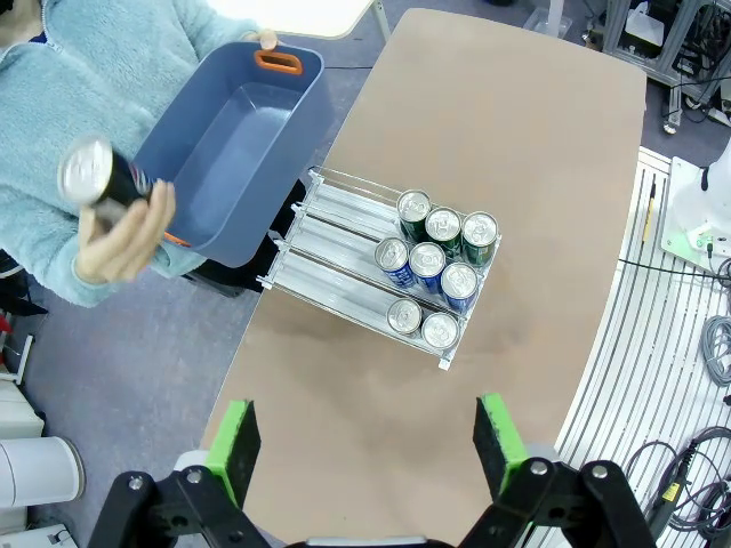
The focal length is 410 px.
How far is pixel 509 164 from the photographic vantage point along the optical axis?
72.1 cm

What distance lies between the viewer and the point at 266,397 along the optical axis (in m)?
0.73

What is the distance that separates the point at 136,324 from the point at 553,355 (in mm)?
1974

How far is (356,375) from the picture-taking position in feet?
2.31

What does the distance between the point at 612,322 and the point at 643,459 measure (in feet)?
0.99

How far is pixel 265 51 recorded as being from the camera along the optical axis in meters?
0.50

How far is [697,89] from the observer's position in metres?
1.36

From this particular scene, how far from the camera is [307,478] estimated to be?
2.232 ft

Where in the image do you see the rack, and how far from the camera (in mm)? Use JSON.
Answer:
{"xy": [332, 233], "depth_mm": 763}

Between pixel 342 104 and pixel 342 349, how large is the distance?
1.60m

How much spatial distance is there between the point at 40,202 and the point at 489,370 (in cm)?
76.2

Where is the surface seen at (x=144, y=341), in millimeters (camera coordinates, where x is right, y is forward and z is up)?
(-1130, 1866, -327)

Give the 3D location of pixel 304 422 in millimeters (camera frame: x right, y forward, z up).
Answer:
(-113, 704, -261)

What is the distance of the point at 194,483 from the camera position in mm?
92

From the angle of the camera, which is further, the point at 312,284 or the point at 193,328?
the point at 193,328

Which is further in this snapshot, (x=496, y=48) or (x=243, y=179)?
(x=496, y=48)

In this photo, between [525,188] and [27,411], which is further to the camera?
[27,411]

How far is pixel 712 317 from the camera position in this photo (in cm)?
67.4
